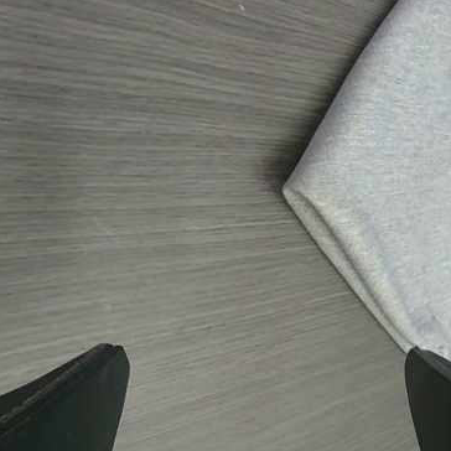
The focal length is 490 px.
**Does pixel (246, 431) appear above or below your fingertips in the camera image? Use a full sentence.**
In the camera image, pixel (246, 431) is below the fingertips.

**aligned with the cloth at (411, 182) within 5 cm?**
no

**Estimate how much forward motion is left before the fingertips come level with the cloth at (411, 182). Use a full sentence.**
In the pointing direction, the distance still to close between the jaws and the cloth at (411, 182) is 19.9 cm.

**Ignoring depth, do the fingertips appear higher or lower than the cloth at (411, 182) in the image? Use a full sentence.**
In the image, the fingertips appear lower than the cloth at (411, 182).

